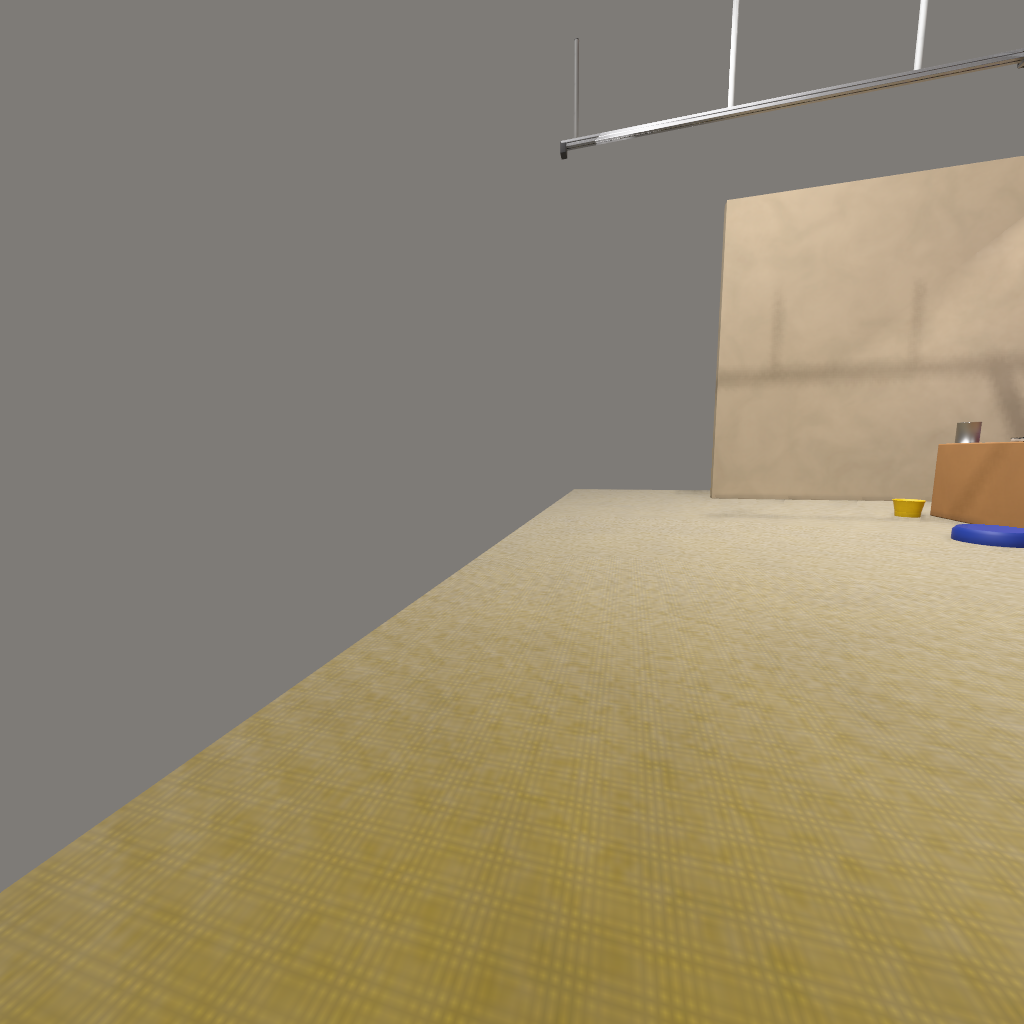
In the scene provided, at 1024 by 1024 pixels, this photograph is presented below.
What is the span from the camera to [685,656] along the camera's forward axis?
2.873ft

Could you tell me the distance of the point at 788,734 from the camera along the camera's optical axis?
0.632 m

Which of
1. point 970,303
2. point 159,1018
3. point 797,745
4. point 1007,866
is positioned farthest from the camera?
point 970,303

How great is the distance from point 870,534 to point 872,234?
104.19 inches

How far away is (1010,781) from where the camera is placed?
1.765 ft

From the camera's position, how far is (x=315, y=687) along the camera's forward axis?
0.777 meters

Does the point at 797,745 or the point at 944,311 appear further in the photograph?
the point at 944,311

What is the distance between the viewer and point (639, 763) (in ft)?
1.893

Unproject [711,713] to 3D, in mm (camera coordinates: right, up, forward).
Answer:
(319, -322, 685)

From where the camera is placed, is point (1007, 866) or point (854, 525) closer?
point (1007, 866)

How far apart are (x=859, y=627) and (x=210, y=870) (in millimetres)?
1263

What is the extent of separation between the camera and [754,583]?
1.349 metres

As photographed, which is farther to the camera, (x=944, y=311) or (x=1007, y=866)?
(x=944, y=311)

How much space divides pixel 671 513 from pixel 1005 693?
219.0 centimetres

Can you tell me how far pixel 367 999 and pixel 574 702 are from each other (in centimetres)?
44.9

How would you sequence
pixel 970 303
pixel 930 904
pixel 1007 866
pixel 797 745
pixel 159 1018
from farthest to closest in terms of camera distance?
pixel 970 303 > pixel 797 745 > pixel 1007 866 > pixel 930 904 > pixel 159 1018

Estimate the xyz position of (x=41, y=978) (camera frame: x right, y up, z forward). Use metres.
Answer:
(-0.380, -0.377, 0.347)

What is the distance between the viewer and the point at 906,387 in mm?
3294

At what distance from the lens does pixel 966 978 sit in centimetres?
33.9

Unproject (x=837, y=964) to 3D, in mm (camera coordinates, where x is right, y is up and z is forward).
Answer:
(265, -368, 349)

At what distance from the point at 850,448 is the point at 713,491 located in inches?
41.61

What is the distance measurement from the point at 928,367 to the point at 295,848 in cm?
461.5

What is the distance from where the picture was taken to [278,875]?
429mm
